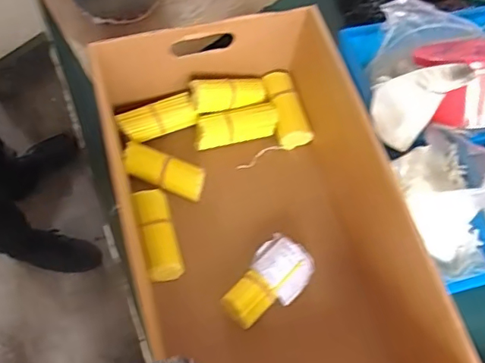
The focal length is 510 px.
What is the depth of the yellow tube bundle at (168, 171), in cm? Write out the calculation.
Endpoints: (122, 155), (203, 187)
Real size ≈ 12.4 cm
Size in pixels = √((203 − 122)² + (187 − 155)²) = 87 px
Depth = focal length × real size / size in pixels = 510 × 12.4 / 87 = 72.7 cm
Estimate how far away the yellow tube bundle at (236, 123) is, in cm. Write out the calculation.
Endpoints: (196, 136), (278, 118)
Real size ≈ 12.4 cm
Size in pixels = √((278 − 196)² + (136 − 118)²) = 84 px
Depth = focal length × real size / size in pixels = 510 × 12.4 / 84 = 75.3 cm
